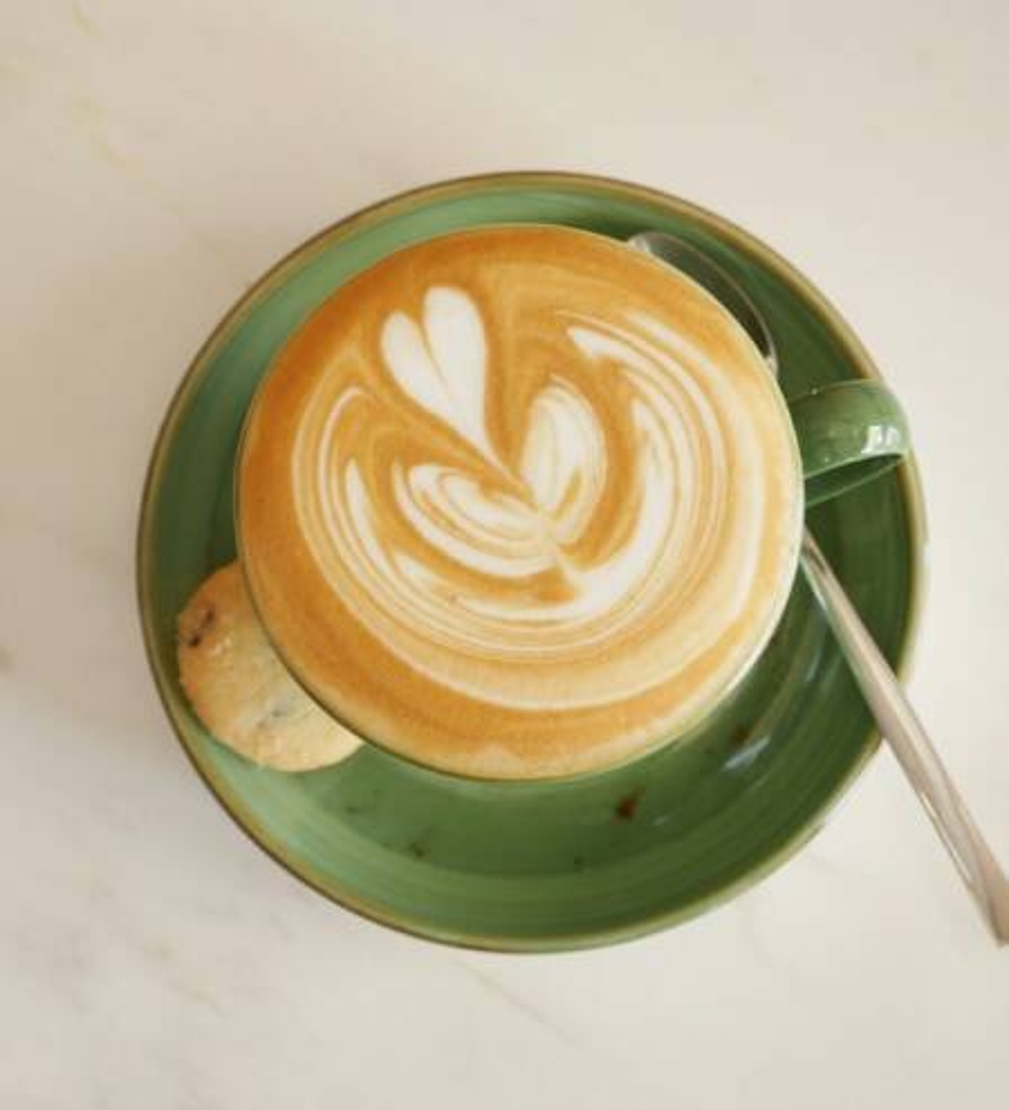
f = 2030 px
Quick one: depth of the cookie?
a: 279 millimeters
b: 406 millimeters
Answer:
b
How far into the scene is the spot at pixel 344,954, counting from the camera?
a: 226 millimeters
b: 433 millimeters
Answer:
b
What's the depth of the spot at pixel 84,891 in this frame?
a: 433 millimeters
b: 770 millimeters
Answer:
a
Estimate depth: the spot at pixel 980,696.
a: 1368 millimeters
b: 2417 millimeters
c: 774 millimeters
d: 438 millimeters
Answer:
d
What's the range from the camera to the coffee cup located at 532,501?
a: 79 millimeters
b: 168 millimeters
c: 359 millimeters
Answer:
c
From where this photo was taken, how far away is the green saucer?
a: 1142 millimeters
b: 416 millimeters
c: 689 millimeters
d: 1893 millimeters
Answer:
b
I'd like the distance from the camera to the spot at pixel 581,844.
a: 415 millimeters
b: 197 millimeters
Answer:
a
